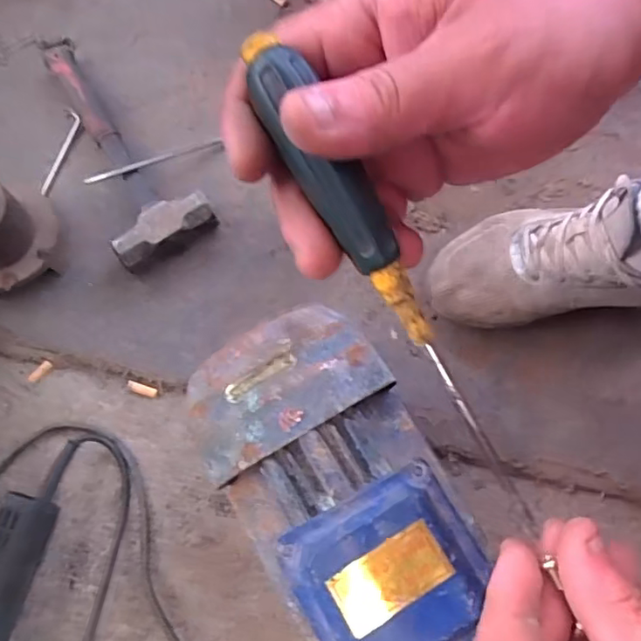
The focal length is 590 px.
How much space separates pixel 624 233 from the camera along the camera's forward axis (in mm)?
479

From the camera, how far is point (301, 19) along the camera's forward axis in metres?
0.201

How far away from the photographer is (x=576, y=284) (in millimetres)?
532

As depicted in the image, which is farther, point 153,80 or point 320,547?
point 153,80

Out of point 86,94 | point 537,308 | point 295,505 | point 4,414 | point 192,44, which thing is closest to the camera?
point 295,505

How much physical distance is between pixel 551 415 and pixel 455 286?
0.159 metres

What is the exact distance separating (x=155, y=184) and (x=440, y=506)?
50.5 centimetres

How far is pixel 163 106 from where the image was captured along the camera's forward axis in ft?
2.465

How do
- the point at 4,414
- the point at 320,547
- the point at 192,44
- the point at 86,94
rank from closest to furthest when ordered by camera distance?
the point at 320,547 < the point at 4,414 < the point at 86,94 < the point at 192,44

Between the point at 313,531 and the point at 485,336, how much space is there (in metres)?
0.320

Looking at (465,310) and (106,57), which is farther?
(106,57)

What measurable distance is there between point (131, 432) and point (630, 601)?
52.7 cm

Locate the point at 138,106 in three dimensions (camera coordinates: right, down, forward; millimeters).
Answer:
(-230, -269, 745)

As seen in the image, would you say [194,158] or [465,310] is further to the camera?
[194,158]

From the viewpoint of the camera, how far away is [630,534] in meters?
0.550

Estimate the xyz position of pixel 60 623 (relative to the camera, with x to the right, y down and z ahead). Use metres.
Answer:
(-0.251, 0.293, 0.571)

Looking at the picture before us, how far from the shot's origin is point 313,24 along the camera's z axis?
0.199 metres

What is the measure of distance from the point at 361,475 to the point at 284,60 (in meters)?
0.307

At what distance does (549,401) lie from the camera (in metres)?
0.588

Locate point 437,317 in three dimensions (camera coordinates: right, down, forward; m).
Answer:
(0.122, -0.003, 0.612)

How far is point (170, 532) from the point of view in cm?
58.4

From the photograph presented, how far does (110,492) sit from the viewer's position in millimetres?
602

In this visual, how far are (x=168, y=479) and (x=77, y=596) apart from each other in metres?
0.137
